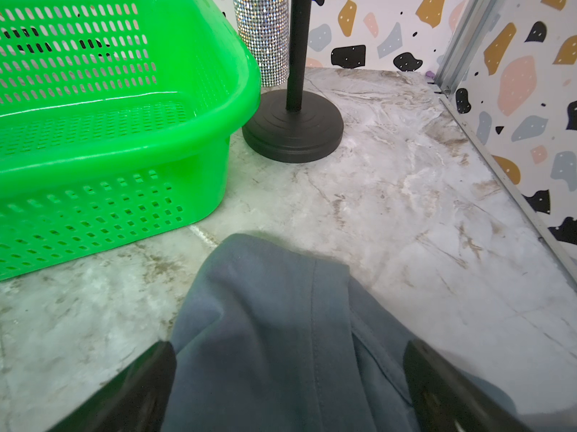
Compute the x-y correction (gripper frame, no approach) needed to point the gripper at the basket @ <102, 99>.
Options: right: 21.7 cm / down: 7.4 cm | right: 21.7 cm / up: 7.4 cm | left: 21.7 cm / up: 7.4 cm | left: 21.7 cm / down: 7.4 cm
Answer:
left: 21.7 cm / up: 7.4 cm
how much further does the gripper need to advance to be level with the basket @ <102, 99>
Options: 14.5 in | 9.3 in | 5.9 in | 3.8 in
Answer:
9.3 in
